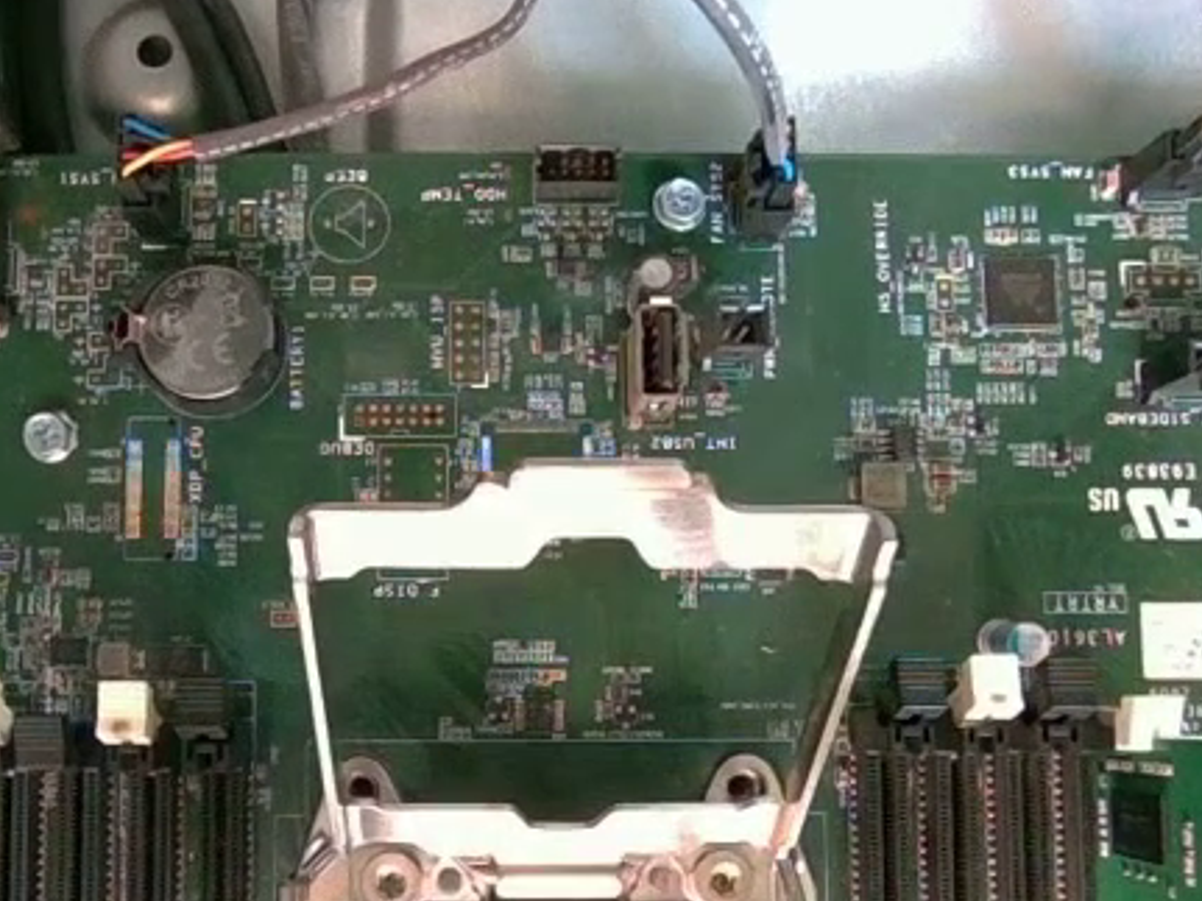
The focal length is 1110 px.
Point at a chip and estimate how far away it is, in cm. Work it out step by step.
Position in the image: (1019, 283)
Endpoints: (983, 292), (1058, 292)
Apparent size = 1058 - 983 = 75 px
Real size ≈ 1.1 cm
Distance from the camera = focal length × real size / apparent size = 1110 × 1.1 / 75 = 16.3 cm
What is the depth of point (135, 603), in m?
0.162
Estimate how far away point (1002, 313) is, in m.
0.165
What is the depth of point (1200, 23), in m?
0.183
